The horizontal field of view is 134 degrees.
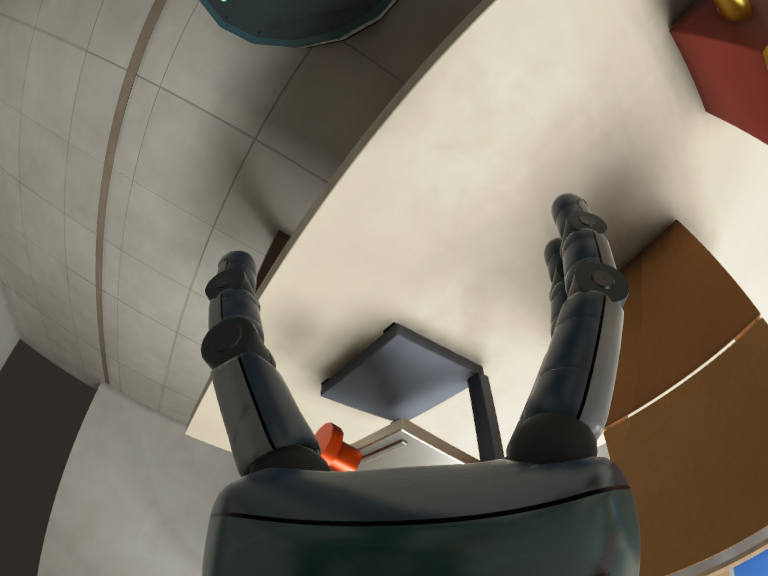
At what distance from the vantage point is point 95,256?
1247mm

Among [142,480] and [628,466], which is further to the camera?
[142,480]

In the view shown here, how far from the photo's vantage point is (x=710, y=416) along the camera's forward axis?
0.144m

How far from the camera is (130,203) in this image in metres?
1.074

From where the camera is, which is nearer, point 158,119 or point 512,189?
point 512,189

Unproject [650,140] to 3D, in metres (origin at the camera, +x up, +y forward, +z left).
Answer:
(0.125, 0.194, -0.226)

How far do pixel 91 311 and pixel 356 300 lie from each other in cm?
222.5

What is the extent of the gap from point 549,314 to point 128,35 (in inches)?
55.28

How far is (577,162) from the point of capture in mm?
217

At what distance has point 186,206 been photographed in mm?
1107

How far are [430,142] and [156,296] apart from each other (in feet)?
5.667

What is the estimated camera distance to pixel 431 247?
276 millimetres

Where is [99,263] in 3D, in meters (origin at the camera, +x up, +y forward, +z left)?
(0.129, 1.272, 1.495)

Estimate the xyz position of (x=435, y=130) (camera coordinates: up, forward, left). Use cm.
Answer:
(10.9, 20.9, -3.6)

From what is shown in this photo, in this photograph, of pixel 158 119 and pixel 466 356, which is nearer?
pixel 466 356

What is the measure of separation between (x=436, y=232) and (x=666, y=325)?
0.231m

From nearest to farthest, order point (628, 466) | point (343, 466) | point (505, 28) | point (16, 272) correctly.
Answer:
point (505, 28), point (628, 466), point (343, 466), point (16, 272)

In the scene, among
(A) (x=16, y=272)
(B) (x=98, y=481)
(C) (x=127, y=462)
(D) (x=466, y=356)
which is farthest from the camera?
(C) (x=127, y=462)

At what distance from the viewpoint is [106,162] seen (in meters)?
0.932

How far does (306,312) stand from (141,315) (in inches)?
70.45

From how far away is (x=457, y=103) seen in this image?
195 millimetres

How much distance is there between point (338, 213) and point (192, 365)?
2062mm

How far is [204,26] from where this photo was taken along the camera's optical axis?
0.677m
